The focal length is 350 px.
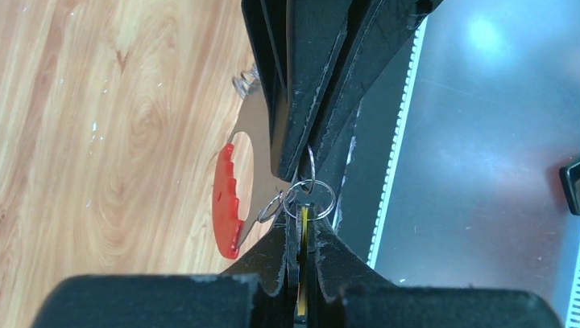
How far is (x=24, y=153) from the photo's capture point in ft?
1.15

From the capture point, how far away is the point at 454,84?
460mm

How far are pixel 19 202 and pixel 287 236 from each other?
361mm

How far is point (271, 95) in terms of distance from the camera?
147mm

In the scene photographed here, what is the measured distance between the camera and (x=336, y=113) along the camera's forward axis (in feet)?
0.40

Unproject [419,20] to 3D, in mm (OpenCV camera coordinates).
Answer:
(38, -42, 101)

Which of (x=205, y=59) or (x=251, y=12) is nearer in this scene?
(x=251, y=12)

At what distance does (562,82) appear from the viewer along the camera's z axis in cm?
50.5

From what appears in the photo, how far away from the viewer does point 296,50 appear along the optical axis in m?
0.10

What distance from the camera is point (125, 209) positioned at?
0.37 m

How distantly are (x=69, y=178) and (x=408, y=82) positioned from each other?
1.325ft

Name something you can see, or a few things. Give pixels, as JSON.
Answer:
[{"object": "red keyring", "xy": [226, 202]}]

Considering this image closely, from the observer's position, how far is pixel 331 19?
3.80 inches

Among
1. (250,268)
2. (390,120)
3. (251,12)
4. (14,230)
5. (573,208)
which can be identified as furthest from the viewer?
(573,208)

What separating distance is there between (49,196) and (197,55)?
0.685 ft

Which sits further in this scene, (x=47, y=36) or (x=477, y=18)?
(x=477, y=18)

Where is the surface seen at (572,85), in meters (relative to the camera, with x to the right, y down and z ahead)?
(0.432, -0.120, 0.509)

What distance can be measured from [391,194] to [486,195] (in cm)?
15.0
